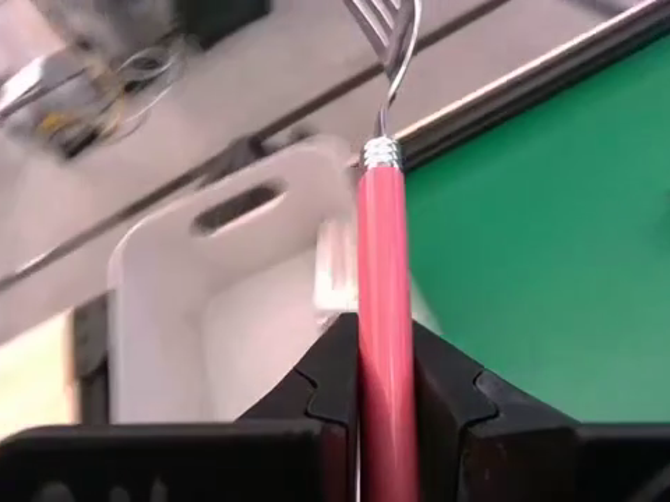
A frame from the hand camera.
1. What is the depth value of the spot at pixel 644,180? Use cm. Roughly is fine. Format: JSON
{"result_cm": 27}
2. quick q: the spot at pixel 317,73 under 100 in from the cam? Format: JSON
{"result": true}
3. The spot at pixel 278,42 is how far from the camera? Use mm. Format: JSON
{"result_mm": 2172}
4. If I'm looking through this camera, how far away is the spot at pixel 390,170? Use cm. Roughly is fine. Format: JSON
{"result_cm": 10}
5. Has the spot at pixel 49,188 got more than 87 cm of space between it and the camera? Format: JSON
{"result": true}
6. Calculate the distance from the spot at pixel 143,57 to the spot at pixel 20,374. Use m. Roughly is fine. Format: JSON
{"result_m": 2.54}
